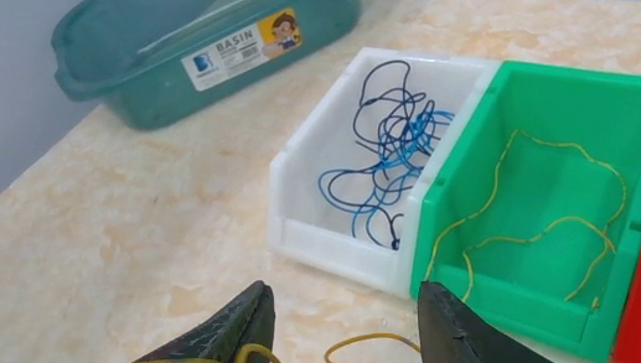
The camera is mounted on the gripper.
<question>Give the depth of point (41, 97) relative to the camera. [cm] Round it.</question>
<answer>69</answer>
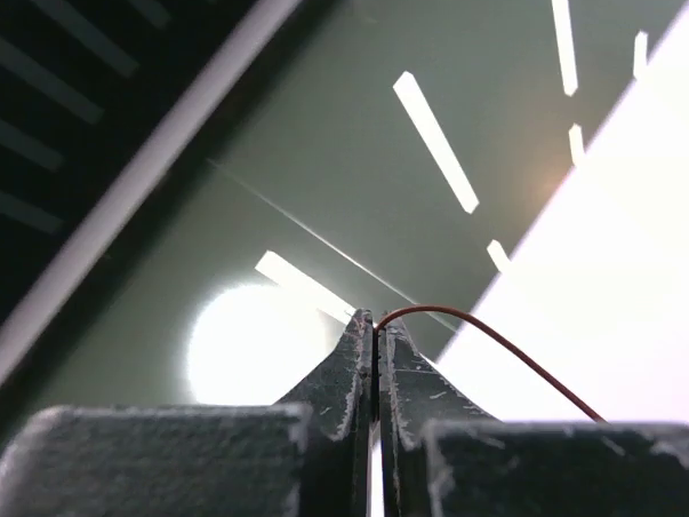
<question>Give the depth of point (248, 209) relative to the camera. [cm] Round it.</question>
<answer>126</answer>
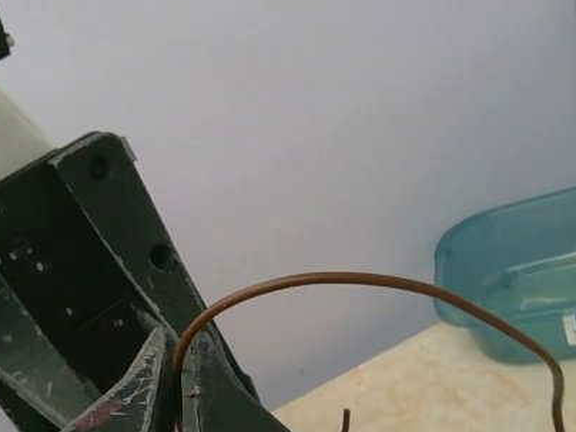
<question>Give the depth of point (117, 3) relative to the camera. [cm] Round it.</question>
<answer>67</answer>
